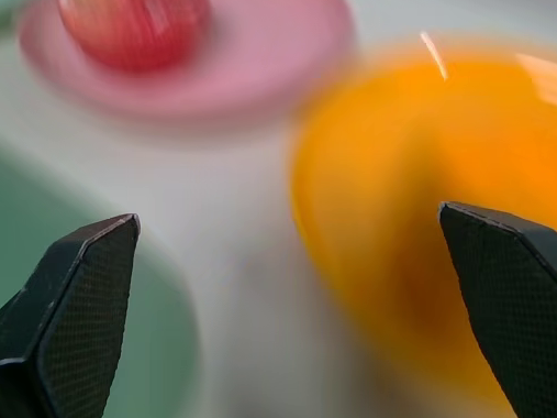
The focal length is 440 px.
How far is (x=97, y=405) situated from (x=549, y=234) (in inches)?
3.27

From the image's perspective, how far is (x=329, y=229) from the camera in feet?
0.58

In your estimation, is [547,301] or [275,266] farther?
[275,266]

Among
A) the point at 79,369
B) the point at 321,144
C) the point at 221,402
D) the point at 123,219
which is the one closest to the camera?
the point at 79,369

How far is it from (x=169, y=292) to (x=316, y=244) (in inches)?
2.36

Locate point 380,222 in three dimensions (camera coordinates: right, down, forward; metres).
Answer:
(0.041, 0.006, 0.180)

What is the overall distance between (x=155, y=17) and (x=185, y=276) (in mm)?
143

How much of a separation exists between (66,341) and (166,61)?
207 millimetres

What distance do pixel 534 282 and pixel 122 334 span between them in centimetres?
7.5

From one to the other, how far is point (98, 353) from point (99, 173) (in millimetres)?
145

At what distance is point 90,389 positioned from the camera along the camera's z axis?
0.227ft

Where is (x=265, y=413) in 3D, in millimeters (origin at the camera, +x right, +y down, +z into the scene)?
(-4, 65, 138)

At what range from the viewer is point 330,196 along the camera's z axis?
0.615 feet

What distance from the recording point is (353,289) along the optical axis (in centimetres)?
16.1

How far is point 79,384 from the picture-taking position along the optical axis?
0.07 metres

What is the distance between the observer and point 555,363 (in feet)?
0.23

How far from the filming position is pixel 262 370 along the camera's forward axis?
0.15 meters

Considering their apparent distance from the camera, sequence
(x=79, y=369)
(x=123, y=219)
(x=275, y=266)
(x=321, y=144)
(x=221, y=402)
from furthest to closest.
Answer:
(x=321, y=144) > (x=275, y=266) > (x=221, y=402) > (x=123, y=219) > (x=79, y=369)

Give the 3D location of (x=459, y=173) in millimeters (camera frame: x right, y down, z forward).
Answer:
(82, -16, 202)

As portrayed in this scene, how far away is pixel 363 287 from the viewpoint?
0.16 m

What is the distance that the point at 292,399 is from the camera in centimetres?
14.1

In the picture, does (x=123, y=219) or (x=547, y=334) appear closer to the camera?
(x=547, y=334)

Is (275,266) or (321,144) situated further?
(321,144)
